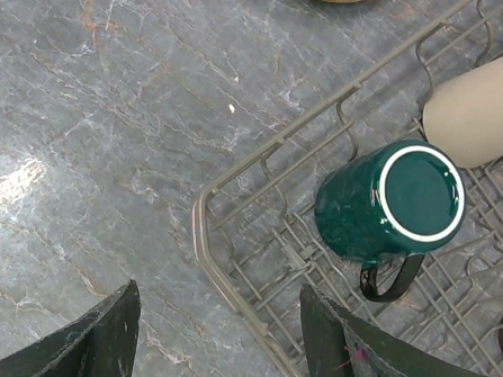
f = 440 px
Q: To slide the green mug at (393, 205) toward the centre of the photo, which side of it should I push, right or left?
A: right
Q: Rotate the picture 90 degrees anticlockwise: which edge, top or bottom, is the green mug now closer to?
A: top
